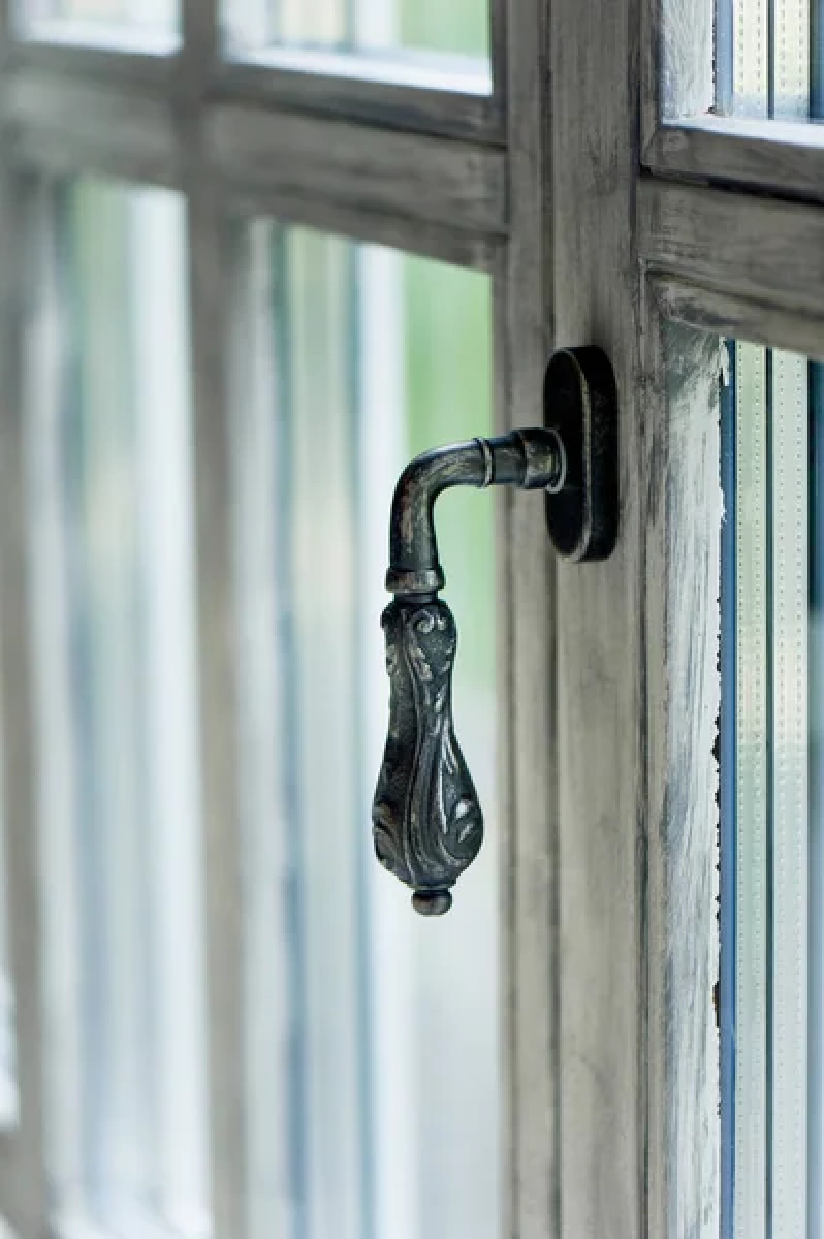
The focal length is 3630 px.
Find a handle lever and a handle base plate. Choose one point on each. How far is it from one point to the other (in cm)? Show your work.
Handle lever: pixel (426, 622), depth ≈ 107.5 cm
Handle base plate: pixel (583, 453), depth ≈ 108.8 cm
Difference in the image plane ≈ 6.9 cm
Depth difference = 108.8 - 107.5 = 1.3 cm
Distance = √(difference in the image plane² + depth difference²) = √(6.9² + 1.3²) = 7.0 cm
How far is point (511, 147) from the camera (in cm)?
114.0
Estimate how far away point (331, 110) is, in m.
1.270
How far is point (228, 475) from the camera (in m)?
1.401
